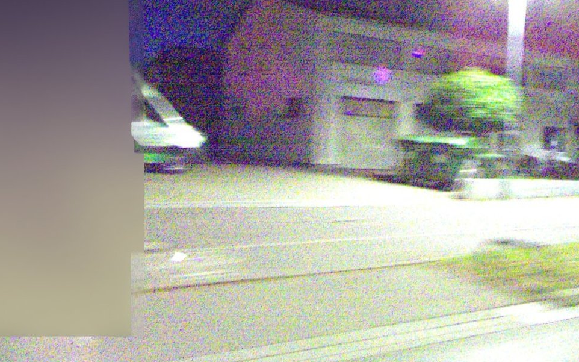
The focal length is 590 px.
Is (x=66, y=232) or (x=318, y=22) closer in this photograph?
(x=66, y=232)

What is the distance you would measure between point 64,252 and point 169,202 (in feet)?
13.5

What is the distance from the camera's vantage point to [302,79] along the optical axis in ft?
80.4

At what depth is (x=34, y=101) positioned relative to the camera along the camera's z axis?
48.8 feet

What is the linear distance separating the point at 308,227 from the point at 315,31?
1592 centimetres

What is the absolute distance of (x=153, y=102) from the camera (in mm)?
16379

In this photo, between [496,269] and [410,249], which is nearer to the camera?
[496,269]

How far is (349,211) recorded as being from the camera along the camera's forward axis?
1093cm

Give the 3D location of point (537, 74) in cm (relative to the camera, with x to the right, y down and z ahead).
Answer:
(1270, -523, 2984)

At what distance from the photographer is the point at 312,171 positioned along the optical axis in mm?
18823

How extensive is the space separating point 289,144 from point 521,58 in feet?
42.4

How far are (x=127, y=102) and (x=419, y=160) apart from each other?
837cm

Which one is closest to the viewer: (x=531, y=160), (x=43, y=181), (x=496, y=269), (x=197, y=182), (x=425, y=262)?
(x=496, y=269)

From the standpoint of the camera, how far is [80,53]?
46.6 meters

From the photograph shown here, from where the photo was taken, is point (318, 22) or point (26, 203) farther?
point (318, 22)

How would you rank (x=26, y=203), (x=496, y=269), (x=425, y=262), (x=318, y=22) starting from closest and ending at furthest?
(x=496, y=269), (x=425, y=262), (x=26, y=203), (x=318, y=22)

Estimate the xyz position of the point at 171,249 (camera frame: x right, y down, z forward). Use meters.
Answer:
(-1.44, 0.79, 7.31)

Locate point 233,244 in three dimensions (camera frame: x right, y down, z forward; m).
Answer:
(-0.72, 0.78, 7.67)

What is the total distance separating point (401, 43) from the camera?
83.6 feet

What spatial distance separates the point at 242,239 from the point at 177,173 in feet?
25.7

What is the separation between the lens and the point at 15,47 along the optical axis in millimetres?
44235

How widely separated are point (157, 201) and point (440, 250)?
5.36m

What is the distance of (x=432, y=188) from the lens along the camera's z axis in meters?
15.8
